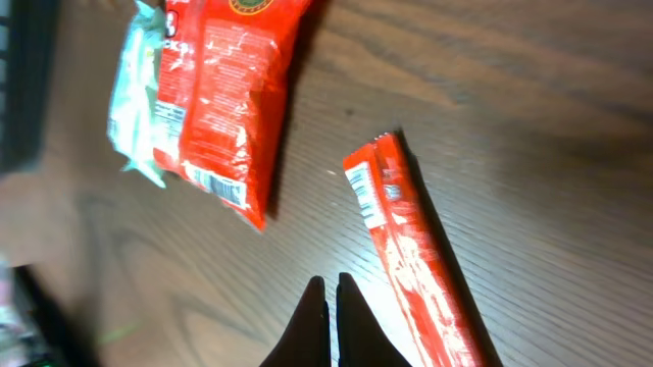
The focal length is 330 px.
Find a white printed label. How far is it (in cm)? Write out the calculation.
Pixel: (359, 176)
Opposite edges: (355, 166), (379, 226)
Apparent size = √((379 - 355)² + (226 - 166)²) = 65 px
True size ≈ 3.3 cm
Distance from the camera = focal length × true size / apparent size = 330 × 3.3 / 65 = 16.8 cm
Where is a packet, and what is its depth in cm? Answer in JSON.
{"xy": [137, 85], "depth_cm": 24.1}
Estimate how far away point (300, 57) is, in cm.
19.8
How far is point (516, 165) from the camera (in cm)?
13.9
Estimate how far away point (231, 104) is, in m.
0.187
